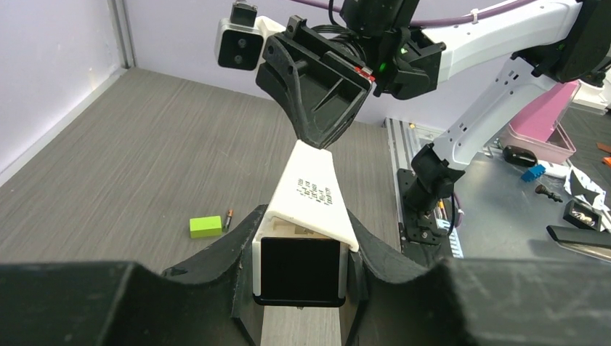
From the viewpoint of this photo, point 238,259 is 8.4 centimeters away.
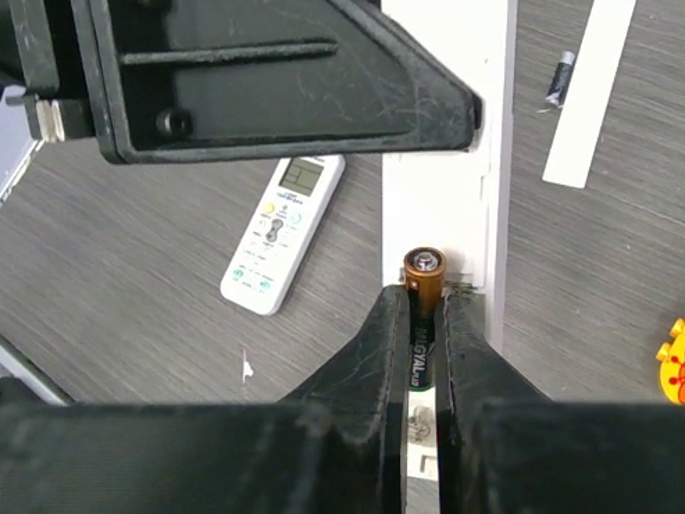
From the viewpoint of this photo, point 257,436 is 3.5 centimeters away.
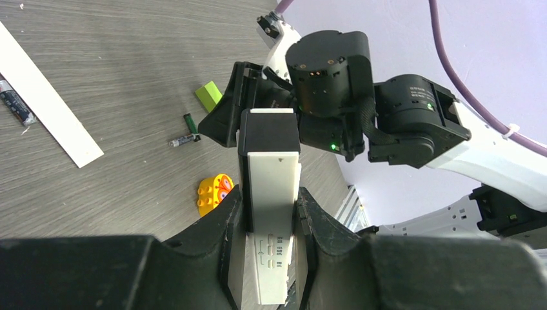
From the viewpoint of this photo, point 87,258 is 3.3 centimeters away.
